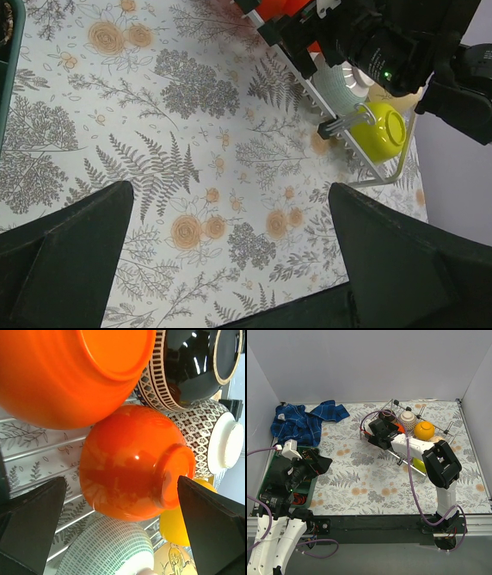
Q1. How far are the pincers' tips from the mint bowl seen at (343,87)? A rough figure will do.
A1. 16 inches

